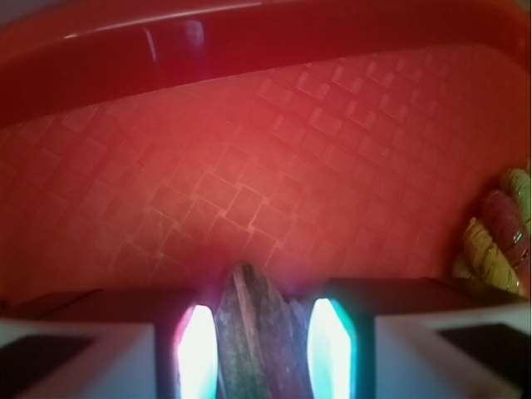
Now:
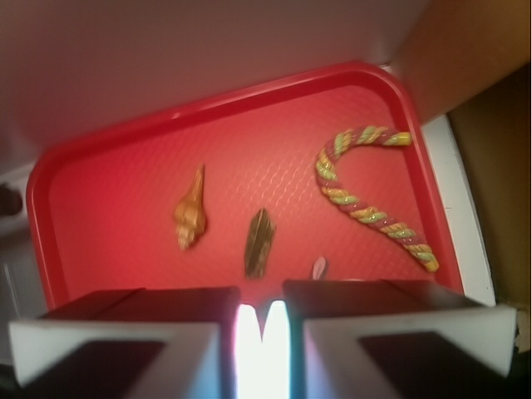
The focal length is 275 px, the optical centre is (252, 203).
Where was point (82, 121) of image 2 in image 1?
out of view
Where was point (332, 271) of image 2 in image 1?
out of view
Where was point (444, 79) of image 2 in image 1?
out of view
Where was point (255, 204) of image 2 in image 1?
out of view
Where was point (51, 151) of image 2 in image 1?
out of view
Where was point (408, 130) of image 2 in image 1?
out of view
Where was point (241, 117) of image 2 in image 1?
out of view
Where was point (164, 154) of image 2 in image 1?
out of view
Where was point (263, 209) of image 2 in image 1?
out of view
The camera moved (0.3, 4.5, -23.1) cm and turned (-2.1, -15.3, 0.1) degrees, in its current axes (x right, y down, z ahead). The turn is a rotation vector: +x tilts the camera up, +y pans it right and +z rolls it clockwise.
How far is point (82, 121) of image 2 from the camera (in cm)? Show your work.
In image 1: out of view, so can't triangulate
Estimated depth ≈ 25.0 cm
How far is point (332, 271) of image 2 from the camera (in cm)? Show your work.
In image 1: out of view, so can't triangulate
Estimated depth ≈ 26.4 cm
